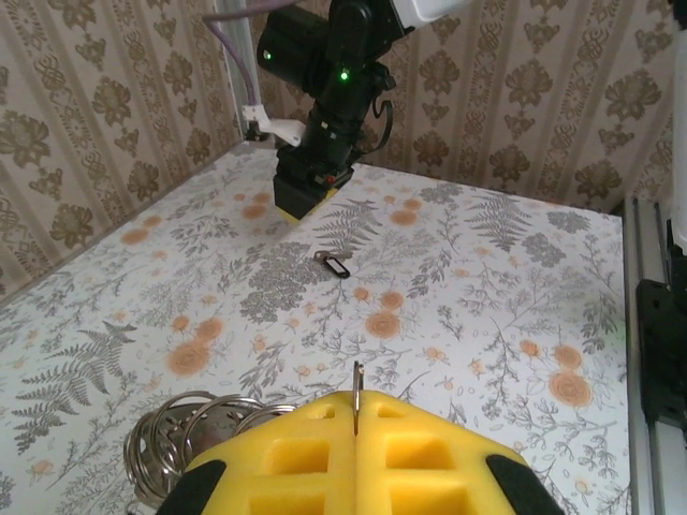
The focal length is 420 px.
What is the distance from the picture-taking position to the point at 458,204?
0.675 m

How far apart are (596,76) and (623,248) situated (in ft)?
0.817

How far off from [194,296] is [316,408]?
488 mm

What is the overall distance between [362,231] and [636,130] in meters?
0.431

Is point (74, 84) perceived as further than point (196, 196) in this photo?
No

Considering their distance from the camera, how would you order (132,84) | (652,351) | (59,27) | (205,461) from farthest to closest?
(132,84) → (59,27) → (652,351) → (205,461)

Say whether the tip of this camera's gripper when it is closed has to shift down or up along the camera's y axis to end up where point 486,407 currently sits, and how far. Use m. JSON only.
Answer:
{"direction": "down", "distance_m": 0.111}

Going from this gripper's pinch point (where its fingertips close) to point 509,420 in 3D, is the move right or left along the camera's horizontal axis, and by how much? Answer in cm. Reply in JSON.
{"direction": "right", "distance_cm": 15.2}

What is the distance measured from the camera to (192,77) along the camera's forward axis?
755 millimetres

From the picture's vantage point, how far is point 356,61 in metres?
0.376

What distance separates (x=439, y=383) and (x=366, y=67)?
31.9 cm

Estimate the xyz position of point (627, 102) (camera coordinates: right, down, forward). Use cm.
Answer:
(40.4, -22.5, 59.6)

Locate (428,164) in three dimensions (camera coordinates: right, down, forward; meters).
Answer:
(0.156, -0.179, 0.799)

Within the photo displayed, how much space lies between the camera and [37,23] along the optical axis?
1.694 ft

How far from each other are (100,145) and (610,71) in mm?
753

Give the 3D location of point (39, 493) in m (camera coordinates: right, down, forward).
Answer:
(-0.264, 0.201, 0.355)

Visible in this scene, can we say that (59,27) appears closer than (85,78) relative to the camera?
Yes

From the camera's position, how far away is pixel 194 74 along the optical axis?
2.491 feet

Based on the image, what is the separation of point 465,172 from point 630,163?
258 millimetres

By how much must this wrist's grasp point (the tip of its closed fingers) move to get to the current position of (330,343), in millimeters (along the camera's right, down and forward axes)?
(-21, 62, 375)

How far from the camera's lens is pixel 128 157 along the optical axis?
2.227ft

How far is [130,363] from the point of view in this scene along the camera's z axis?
455 mm

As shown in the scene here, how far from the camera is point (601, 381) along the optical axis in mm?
422

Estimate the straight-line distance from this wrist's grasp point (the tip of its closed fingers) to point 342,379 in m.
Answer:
0.352

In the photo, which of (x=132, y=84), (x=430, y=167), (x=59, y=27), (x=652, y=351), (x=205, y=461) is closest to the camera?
(x=205, y=461)

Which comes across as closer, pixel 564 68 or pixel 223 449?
pixel 223 449

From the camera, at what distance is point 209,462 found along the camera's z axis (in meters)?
0.064
